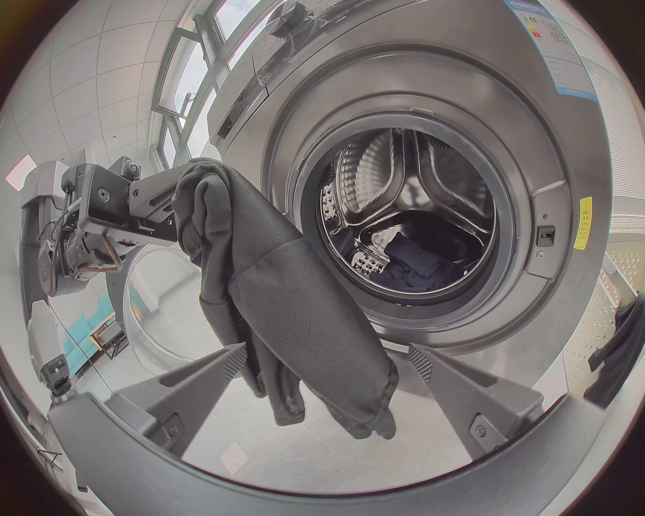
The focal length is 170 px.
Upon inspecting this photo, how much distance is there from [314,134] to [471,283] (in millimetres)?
315

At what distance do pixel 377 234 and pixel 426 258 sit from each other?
0.725 ft

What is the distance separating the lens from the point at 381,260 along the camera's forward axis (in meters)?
0.566

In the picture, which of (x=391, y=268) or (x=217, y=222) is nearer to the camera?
(x=217, y=222)

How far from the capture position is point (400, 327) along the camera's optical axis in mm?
283

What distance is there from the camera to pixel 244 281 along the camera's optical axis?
0.334 feet

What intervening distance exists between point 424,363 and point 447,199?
1.411 ft

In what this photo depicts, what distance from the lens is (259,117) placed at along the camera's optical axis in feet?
0.697

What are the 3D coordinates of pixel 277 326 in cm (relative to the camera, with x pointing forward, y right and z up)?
(10.3, -2.9, -4.3)

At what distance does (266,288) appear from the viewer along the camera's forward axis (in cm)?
10.0

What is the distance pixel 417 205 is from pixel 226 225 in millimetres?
455

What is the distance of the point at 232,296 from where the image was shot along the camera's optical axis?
0.361 feet

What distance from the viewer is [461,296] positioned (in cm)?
23.0

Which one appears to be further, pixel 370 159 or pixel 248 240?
pixel 370 159

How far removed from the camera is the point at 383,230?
20.99 inches

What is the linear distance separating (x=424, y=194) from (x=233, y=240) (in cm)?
44.7

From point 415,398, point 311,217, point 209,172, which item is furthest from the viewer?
point 415,398

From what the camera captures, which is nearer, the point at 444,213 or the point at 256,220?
the point at 256,220

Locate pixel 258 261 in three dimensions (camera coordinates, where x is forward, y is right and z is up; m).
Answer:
(0.099, -0.038, -0.002)

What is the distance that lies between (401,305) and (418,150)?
359 mm

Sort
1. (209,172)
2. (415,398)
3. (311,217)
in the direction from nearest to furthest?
(209,172) < (311,217) < (415,398)

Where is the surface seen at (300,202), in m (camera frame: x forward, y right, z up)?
(0.265, -0.035, 0.087)

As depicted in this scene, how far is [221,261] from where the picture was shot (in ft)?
0.340
